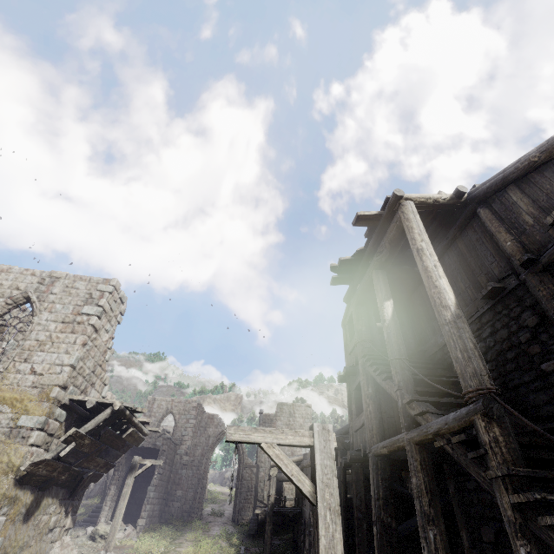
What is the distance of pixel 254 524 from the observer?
73.5 feet

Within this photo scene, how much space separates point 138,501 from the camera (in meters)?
26.1

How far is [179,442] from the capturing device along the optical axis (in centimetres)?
2940

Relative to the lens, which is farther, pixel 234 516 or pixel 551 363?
pixel 234 516

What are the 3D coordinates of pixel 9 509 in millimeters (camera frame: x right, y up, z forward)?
(-7799, -6771, 8093)

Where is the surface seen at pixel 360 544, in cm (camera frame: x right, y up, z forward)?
(248, -791, 819)

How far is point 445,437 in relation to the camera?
4790mm

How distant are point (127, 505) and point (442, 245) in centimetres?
3351

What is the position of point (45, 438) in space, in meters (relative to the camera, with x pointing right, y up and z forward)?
(-7.72, -5.39, 9.28)

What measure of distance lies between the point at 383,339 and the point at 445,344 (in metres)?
3.88

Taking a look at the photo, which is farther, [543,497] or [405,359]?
[405,359]

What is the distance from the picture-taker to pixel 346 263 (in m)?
9.75

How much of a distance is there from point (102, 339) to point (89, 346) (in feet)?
2.93

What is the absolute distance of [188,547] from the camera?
717 inches

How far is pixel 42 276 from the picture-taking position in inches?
482

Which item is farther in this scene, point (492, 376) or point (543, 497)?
point (492, 376)

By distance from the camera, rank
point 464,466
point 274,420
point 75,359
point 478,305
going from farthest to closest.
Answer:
point 274,420, point 75,359, point 478,305, point 464,466

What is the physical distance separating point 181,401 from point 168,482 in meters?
7.52

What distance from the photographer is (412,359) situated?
8746 mm

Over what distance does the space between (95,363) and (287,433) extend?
1131 cm

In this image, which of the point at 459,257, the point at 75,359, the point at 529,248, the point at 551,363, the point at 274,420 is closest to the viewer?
the point at 551,363

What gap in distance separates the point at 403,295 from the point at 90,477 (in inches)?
579

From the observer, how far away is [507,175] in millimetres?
6589
